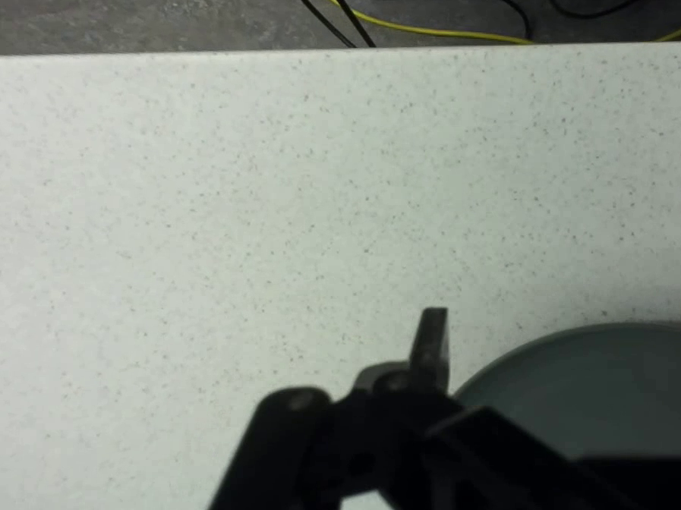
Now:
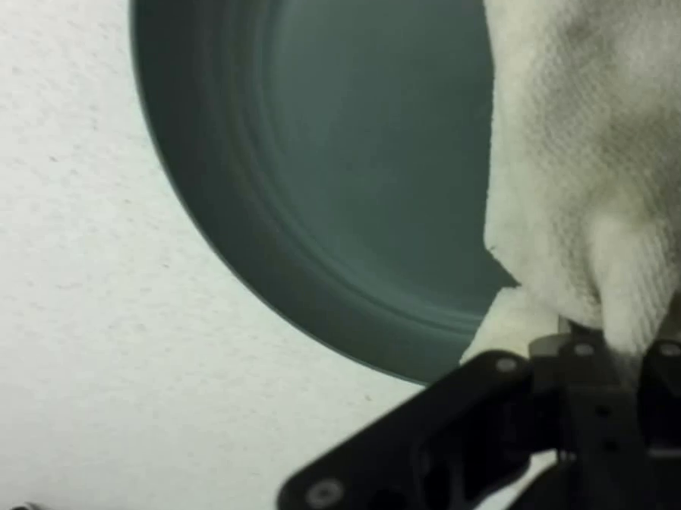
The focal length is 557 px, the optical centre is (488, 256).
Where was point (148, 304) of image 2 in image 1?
out of view
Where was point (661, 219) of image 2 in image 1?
out of view
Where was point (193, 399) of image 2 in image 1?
out of view
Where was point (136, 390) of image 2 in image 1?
out of view
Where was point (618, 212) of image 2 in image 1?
out of view
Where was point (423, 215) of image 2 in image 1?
out of view
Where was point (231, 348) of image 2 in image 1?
out of view
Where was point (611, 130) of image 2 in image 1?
out of view
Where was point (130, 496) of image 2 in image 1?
out of view
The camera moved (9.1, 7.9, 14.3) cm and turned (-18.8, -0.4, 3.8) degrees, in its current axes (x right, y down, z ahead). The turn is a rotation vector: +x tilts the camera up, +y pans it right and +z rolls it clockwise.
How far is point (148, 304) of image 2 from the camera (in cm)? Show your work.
In image 1: out of view, so can't triangulate
Estimated depth ≈ 30.8 cm
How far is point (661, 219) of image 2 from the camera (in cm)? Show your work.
In image 1: out of view, so can't triangulate
Estimated depth ≈ 14.3 cm
